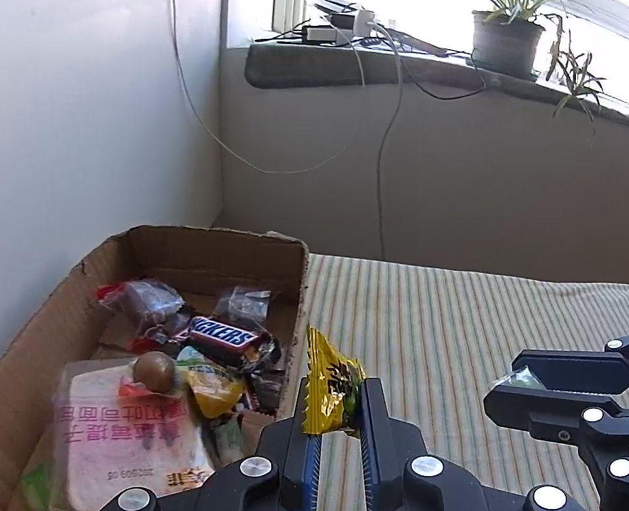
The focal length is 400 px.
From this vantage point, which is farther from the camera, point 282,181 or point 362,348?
point 282,181

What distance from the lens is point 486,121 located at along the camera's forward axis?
618mm

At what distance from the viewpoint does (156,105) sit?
1.445 feet

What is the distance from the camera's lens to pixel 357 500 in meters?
0.187

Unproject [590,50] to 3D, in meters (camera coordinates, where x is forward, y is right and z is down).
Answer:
(1.120, 1.046, -0.834)

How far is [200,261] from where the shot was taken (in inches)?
12.73

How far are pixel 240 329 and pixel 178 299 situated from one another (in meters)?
0.056

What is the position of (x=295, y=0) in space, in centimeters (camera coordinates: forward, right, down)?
(114.0, -7.7, -85.7)

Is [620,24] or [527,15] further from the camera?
[620,24]

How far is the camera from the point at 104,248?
11.48 inches

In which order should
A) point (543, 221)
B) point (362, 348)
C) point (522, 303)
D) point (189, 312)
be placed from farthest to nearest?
1. point (543, 221)
2. point (522, 303)
3. point (362, 348)
4. point (189, 312)

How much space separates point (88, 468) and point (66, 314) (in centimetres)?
13.2

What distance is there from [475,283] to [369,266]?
10.9 centimetres

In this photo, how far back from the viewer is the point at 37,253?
26.3 centimetres

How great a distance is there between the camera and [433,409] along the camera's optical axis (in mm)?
244

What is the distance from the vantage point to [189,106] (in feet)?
1.767

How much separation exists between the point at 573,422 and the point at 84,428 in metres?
0.216

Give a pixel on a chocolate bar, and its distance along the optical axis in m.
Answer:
(222, 338), 0.231 m

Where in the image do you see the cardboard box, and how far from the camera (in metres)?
(24, 375), 0.191 metres
